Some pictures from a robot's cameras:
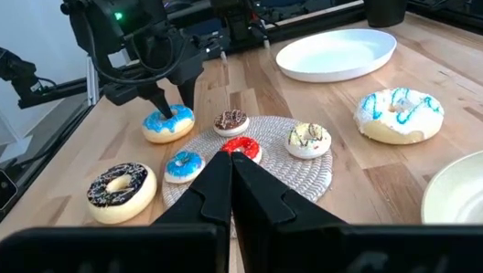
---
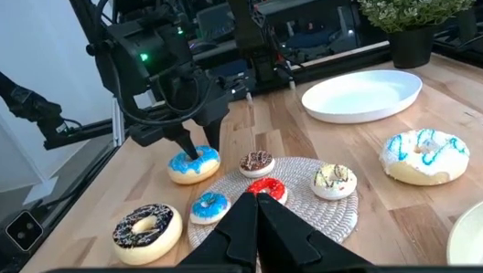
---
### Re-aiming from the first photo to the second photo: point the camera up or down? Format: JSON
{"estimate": "up"}

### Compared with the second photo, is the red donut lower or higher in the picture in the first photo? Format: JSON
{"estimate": "higher"}

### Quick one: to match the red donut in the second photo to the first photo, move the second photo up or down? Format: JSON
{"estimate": "up"}

